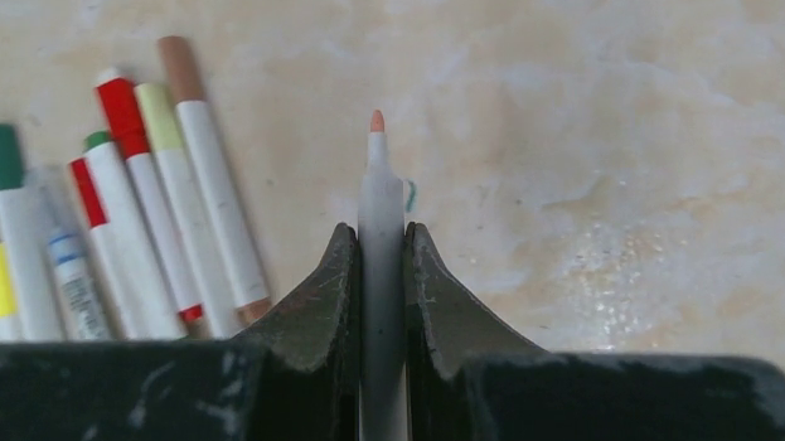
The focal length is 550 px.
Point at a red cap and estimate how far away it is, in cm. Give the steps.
Pixel: (78, 166)
Opposite edges: (77, 160), (99, 225)
Span in the image = √((99 - 77)² + (225 - 160)²) = 69 px
True span ≈ 2.9 cm
Distance = focal length × true span / span in the image = 550 × 2.9 / 69 = 23.1 cm
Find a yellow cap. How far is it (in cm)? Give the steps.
Pixel: (164, 132)
Opposite edges: (147, 83), (169, 149)
Span in the image = √((169 - 147)² + (149 - 83)²) = 70 px
True span ≈ 2.9 cm
Distance = focal length × true span / span in the image = 550 × 2.9 / 70 = 22.8 cm
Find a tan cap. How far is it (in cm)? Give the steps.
Pixel: (174, 49)
Opposite edges: (171, 36), (190, 100)
Span in the image = √((190 - 171)² + (100 - 36)²) = 67 px
True span ≈ 2.9 cm
Distance = focal length × true span / span in the image = 550 × 2.9 / 67 = 23.8 cm
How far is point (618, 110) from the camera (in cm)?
21.6
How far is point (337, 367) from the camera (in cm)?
7.4
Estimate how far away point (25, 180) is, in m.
0.234
